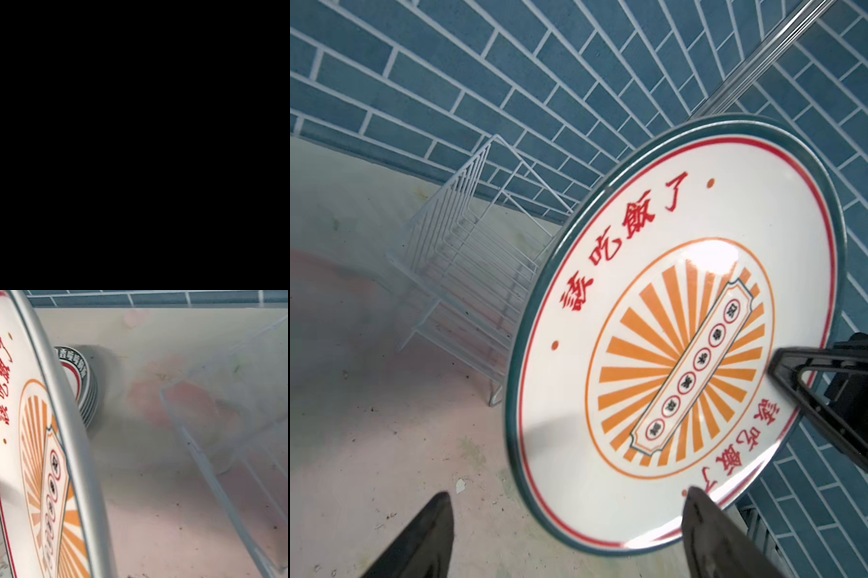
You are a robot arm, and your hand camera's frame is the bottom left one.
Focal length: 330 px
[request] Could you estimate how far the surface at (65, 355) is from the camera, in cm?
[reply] 52.1 cm or so.
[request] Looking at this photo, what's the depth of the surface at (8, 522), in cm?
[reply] 22.2 cm from the camera.
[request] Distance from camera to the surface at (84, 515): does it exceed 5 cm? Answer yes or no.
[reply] yes
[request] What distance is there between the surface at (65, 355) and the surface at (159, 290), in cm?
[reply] It comes to 22.2 cm.
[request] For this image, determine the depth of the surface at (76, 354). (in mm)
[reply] That's 509 mm.
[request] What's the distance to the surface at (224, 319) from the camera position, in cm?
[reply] Looks like 52.6 cm.
